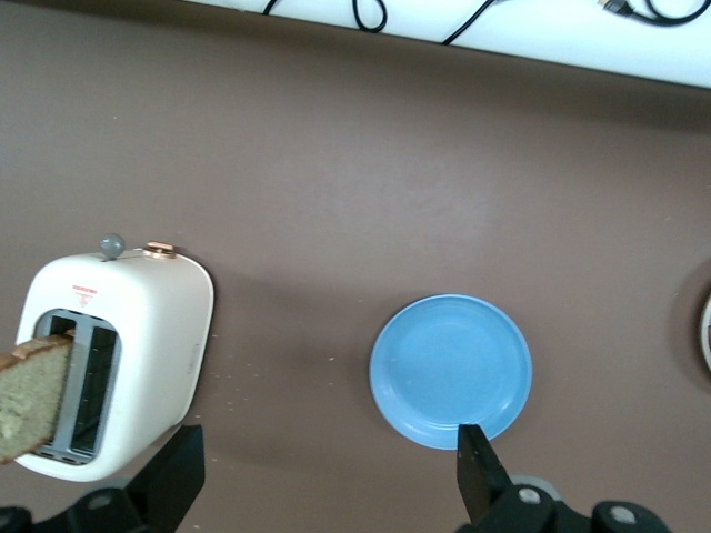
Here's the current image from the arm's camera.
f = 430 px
Q: left or right of the jaws: the blue plate located at (450, 361)
Tell me briefly.
A: Right, as far as I can tell.
Q: how far is the white toaster located at (137, 308) away from the gripper tips
Answer in a sentence.
A: That's about 31.0 cm.
Q: For the next grasp on the bread slice located at (33, 372), shift left or shift right? Tell me briefly.
A: Left!
